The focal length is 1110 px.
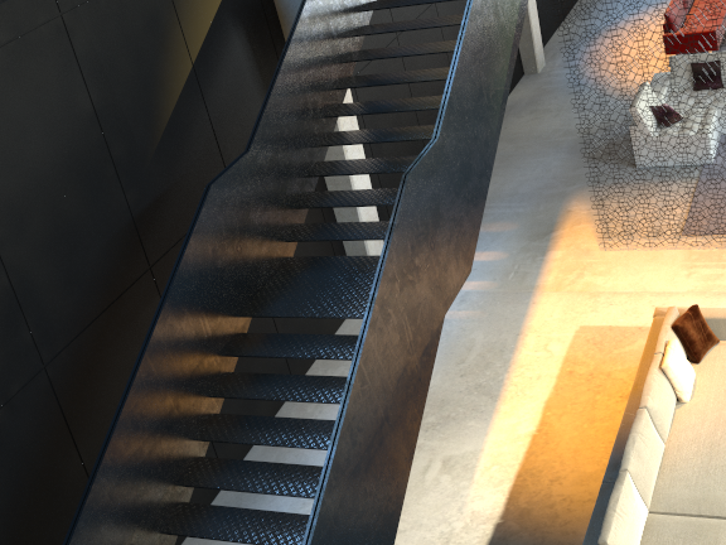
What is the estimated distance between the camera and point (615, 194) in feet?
44.4

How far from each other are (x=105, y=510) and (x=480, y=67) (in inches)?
178

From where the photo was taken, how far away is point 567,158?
14.8 metres

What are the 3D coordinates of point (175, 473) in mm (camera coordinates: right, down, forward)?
(-1363, 1439, 8483)

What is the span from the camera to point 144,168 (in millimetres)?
9442

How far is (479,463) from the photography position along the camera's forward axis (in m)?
9.90

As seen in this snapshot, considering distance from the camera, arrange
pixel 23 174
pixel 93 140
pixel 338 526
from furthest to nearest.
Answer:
pixel 93 140, pixel 23 174, pixel 338 526

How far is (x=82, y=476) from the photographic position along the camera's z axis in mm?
8894

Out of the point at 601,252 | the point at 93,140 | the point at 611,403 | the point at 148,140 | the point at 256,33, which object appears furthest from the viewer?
the point at 601,252

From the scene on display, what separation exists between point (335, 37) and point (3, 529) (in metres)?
5.19

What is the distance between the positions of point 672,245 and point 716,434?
3.75m

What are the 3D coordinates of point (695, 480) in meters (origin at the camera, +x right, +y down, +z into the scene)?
(2.46, 1.51, 8.46)

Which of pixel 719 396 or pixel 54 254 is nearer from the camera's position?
pixel 54 254

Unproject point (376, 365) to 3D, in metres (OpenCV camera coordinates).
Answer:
(0.09, 0.60, 7.53)

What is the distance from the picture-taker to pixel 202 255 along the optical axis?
8716 millimetres

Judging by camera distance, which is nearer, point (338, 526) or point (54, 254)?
point (338, 526)

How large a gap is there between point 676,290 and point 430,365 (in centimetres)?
414

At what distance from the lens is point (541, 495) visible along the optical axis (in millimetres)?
9362

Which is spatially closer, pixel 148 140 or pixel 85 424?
pixel 85 424

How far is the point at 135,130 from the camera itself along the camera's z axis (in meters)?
9.33

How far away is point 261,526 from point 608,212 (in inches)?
264

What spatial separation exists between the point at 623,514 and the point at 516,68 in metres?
10.9

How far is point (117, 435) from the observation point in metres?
7.90
